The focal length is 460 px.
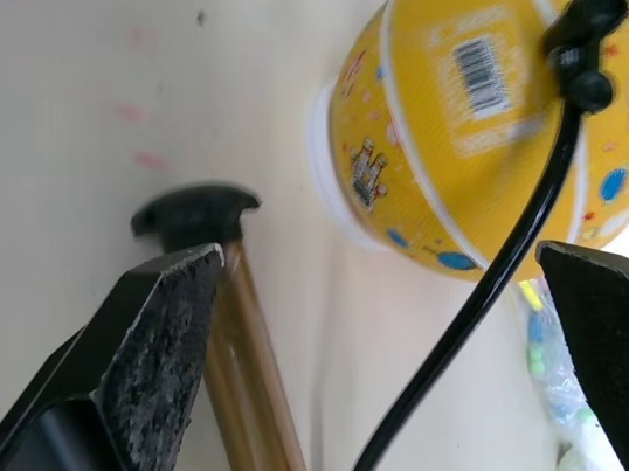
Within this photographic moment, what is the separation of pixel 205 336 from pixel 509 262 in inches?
3.35

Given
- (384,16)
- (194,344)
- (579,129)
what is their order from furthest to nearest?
(384,16) > (579,129) > (194,344)

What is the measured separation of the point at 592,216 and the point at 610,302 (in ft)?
0.408

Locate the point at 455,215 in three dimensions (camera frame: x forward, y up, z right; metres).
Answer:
(0.195, 0.008, 0.061)

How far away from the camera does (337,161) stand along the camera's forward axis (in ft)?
0.781

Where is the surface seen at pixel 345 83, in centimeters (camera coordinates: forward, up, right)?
(22.7, 7.5, 1.5)

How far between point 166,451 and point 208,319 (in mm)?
27

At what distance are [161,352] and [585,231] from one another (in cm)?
17.5

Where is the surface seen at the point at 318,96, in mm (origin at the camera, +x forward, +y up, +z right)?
(276, 83, 3)

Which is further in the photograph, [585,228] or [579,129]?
[585,228]

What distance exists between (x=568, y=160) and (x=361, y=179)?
0.334ft

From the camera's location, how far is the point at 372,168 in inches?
8.40

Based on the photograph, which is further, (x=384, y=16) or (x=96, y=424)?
(x=384, y=16)

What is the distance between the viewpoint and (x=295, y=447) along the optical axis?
0.183 metres

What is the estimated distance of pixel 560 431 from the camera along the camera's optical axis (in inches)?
20.51

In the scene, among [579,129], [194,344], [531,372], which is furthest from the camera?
[531,372]

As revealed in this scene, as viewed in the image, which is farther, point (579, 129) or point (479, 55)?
point (479, 55)

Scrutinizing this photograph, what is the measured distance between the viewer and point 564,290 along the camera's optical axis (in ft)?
0.297

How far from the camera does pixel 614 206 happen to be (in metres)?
0.181

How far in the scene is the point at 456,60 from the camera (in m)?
0.177

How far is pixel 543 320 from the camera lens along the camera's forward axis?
502mm

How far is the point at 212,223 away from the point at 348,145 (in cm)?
9.0

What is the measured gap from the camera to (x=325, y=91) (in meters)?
0.274
